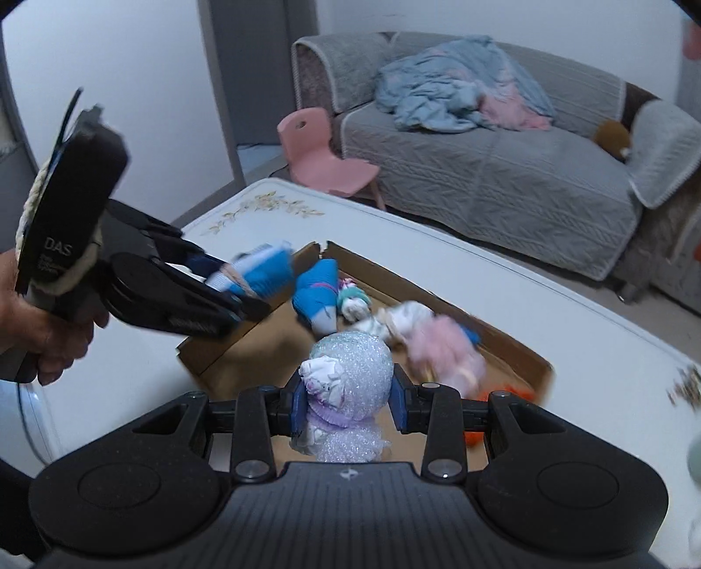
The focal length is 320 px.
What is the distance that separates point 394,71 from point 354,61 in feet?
0.57

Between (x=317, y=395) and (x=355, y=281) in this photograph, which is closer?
(x=317, y=395)

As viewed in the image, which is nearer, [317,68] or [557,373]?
[557,373]

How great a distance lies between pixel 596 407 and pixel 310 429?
30.8 cm

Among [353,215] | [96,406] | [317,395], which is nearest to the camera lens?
[317,395]

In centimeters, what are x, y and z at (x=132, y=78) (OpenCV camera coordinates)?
(-76.2, -74.3, 70.9)

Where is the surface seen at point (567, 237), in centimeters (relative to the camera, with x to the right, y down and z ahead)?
(65.5, -17.1, 80.8)

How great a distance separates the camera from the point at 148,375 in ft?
1.00

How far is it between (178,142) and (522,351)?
4.125 ft

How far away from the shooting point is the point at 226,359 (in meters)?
0.32

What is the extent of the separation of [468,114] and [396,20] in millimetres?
709

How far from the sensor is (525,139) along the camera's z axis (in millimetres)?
835

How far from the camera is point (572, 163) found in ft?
2.44

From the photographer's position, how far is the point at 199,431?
6.7 cm

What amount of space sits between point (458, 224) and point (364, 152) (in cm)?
41.9

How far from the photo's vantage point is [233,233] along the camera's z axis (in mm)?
481

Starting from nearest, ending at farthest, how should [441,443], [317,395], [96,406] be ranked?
1. [441,443]
2. [317,395]
3. [96,406]

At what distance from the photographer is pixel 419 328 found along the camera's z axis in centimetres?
28.4

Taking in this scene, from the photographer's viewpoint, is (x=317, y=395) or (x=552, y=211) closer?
(x=317, y=395)

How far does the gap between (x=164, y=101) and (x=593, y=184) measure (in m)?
1.43

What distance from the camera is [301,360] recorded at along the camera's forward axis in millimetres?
313

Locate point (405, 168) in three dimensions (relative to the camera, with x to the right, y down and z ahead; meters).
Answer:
(0.178, -0.424, 1.017)

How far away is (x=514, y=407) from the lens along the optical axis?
0.254 feet
